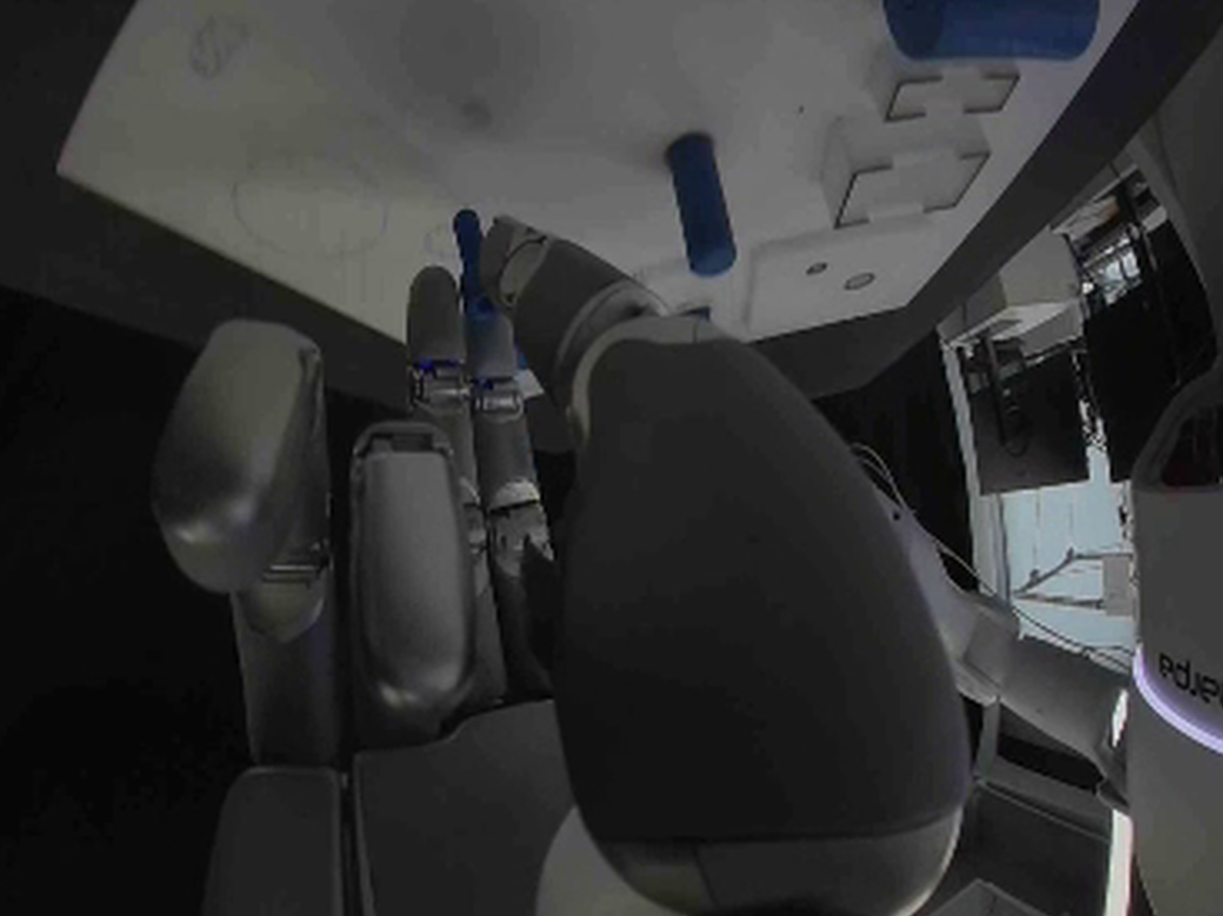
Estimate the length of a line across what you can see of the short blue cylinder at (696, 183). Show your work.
True span ≈ 3.9 cm
Endpoints: (686, 134), (716, 274)
Apparent span = √((716 - 686)² + (274 - 134)²) = 143 px
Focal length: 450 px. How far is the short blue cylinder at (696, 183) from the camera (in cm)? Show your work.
Depth = focal length × true span / apparent span = 450 × 3.9 / 143 = 12.3 cm
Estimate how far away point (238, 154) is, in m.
0.11
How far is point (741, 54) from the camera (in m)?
0.10
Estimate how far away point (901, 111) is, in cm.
11.8
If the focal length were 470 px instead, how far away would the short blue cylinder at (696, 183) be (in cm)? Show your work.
Depth = focal length × true span / apparent span = 470 × 3.9 / 143 = 12.8 cm
